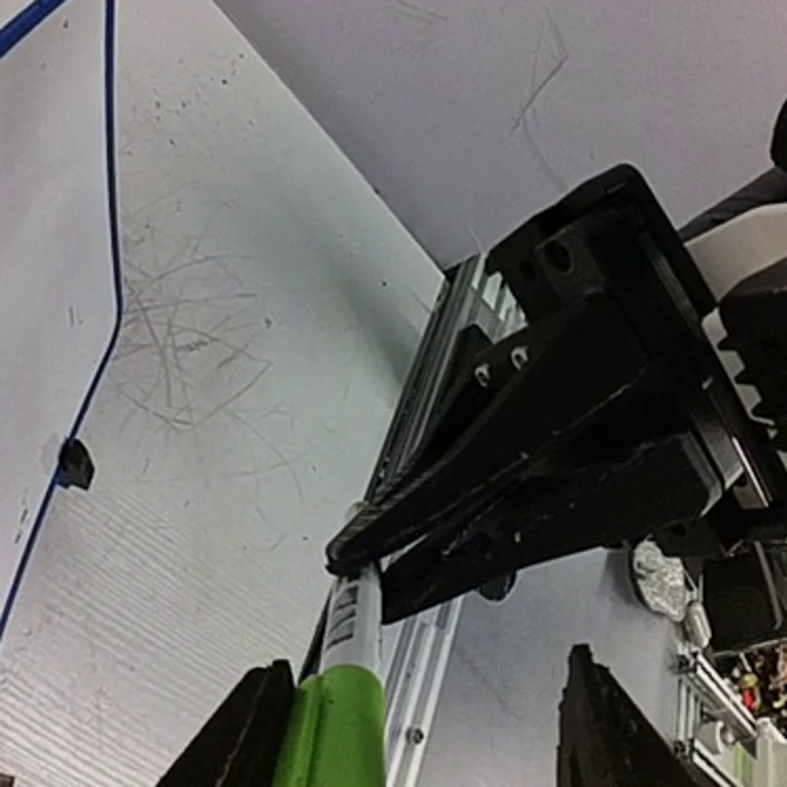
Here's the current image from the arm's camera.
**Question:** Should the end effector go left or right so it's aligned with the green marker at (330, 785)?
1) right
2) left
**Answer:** 2

